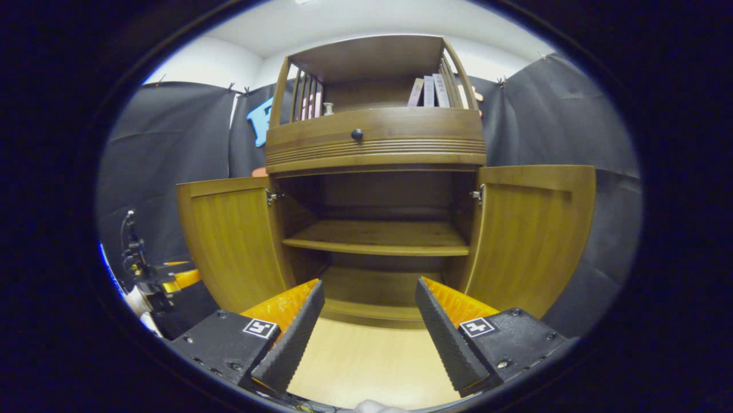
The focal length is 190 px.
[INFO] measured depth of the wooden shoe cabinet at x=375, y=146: 0.35 metres
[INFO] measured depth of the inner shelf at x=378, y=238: 0.51 metres
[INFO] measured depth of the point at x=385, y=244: 0.46 metres
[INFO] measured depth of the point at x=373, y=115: 0.34 metres
